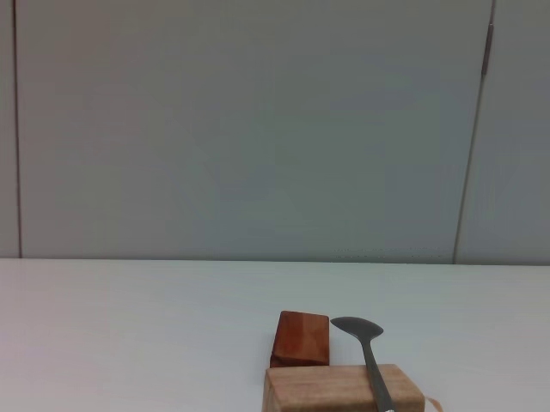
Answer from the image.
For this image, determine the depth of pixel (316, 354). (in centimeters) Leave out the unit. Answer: 26.3
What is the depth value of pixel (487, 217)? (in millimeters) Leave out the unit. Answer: 515
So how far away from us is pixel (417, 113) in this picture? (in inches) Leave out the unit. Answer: 18.7
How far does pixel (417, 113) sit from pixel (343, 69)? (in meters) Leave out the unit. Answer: 0.081
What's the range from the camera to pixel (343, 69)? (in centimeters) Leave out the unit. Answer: 45.3
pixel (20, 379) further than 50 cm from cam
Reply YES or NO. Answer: NO
